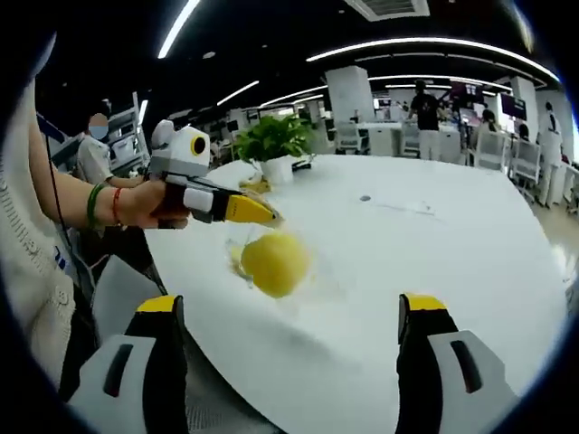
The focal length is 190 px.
Range to pixel (198,284)? I need it in centimetres. Round it.
39 centimetres

How far from the camera would you say pixel (382,155) is? I need it in centimetres. Round it.
290 centimetres

When you look at this picture and think about how far things are from the camera, which would you say is nearer, pixel (348,227) or pixel (272,101)?
Pixel (348,227)

which one closer to camera, pixel (134,146) or pixel (376,91)?
Pixel (134,146)

What distance separates pixel (229,336) from the camera? I need it in centimetres. Round it.
26 centimetres

What's the 3D distance pixel (134,146) to pixel (348,227)? I need it in centimetres. Round it.
254 centimetres

